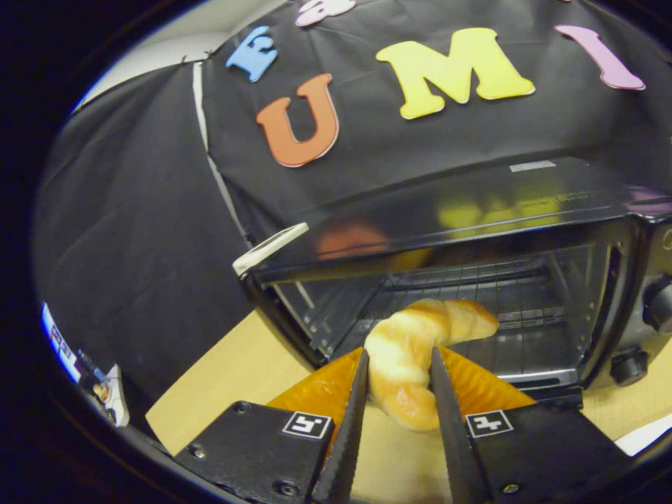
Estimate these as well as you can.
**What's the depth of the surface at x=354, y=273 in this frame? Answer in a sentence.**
Along the camera's viewing axis, the surface at x=354, y=273 is 5.8 inches out.

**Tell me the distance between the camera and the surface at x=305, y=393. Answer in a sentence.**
The surface at x=305, y=393 appears at a camera distance of 3.7 inches.

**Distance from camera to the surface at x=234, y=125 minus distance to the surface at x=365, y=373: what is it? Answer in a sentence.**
In this image, the surface at x=234, y=125 is behind the surface at x=365, y=373 by roughly 29.4 inches.

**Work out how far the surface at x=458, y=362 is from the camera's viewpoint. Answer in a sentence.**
The camera is separated from the surface at x=458, y=362 by 4.3 inches.

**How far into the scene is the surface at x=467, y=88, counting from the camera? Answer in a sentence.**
From where the picture was taken, the surface at x=467, y=88 is about 16.5 inches away.

